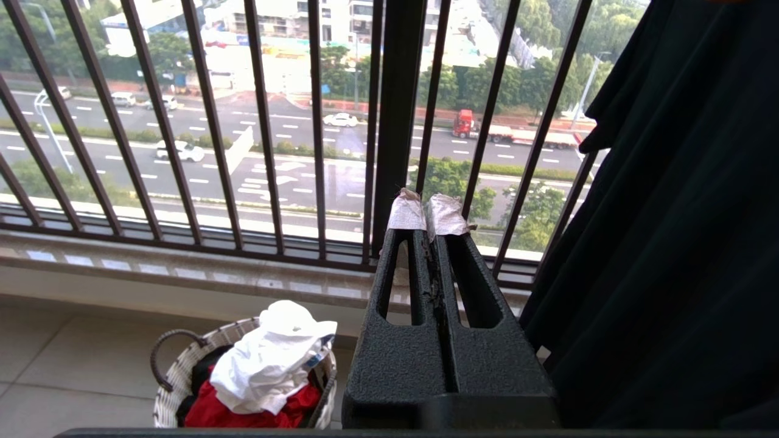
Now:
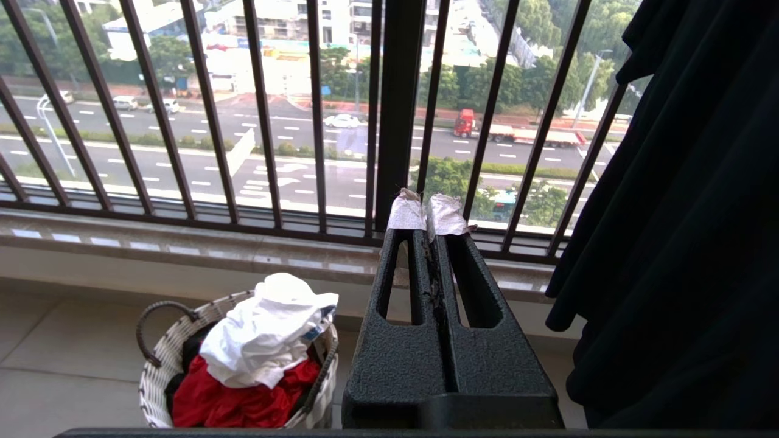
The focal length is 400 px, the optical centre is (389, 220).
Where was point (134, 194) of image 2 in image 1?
[142, 218]
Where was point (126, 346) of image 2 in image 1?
[137, 363]
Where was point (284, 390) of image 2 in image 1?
[287, 415]
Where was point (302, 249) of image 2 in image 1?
[303, 273]
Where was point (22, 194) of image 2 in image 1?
[37, 219]
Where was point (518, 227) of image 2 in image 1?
[508, 253]
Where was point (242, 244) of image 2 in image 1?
[246, 268]
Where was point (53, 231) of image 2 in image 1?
[67, 253]
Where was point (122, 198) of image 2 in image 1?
[132, 222]
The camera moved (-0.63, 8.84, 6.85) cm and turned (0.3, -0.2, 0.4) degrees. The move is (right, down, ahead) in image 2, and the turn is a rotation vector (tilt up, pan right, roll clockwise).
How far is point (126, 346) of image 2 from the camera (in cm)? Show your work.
Match in image 1: (137, 363)
Lens distortion: small
Without the rotation = (137, 363) rotated by (-0.3, 0.2, -0.4) degrees = (139, 367)
Parallax in y = 367 - 346 = 21 px
Pixels from centre = 367 - 220 = 147 px
Depth = (focal length * move down - pixels from centre * move ahead) / parallax = (400 * 8.84 - 147 * 6.85) / 21 = (3536 - 1006.95) / 21 = 2529.05 / 21 = 120.4 cm
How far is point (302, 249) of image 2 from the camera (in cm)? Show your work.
Match in image 1: (303, 273)
Lens distortion: small
Without the rotation = (303, 273) rotated by (-0.3, 0.2, -0.4) degrees = (305, 276)
Parallax in y = 276 - 249 = 27 px
Pixels from centre = 276 - 220 = 56 px
Depth = (focal length * move down - pixels from centre * move ahead) / parallax = (400 * 8.84 - 56 * 6.85) / 27 = (3536 - 383.6) / 27 = 3152.4 / 27 = 116.8 cm
